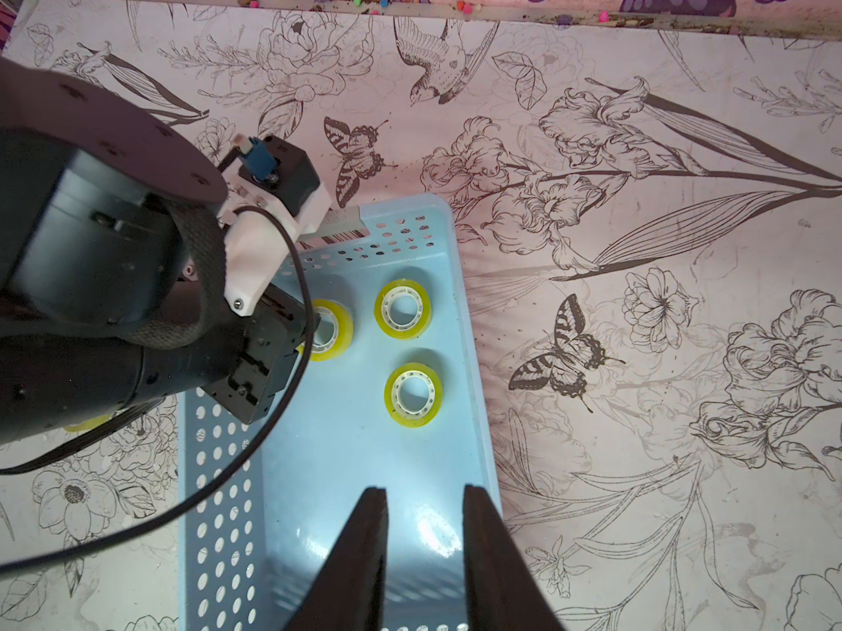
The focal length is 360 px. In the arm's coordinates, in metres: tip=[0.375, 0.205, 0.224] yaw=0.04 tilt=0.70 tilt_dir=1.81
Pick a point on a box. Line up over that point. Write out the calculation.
Box: pixel (342, 462)
Spot straight below the gripper: (466, 432)
Gap right in the picture: about -0.107 m
Gap up in the picture: about -0.026 m
Picture right, in the arm's axes = (cos(yaw), sin(yaw)) = (cos(0.04), sin(0.04)) = (0.999, 0.040)
Picture up, in the arm's axes = (-sin(yaw), cos(yaw)) = (-0.040, 0.999)
Move = gap right * picture right + gap up * picture up = -0.107 * (0.999, 0.040) + (-0.026) * (-0.040, 0.999) = (-0.106, -0.030) m
New position = tip + move = (0.375, 0.205) + (-0.106, -0.030) = (0.269, 0.175) m
Distance to move = sqrt((-0.106)^2 + (-0.030)^2) = 0.110 m
Lined up before moving (within 0.02 m)? 0.110 >= 0.02, so no
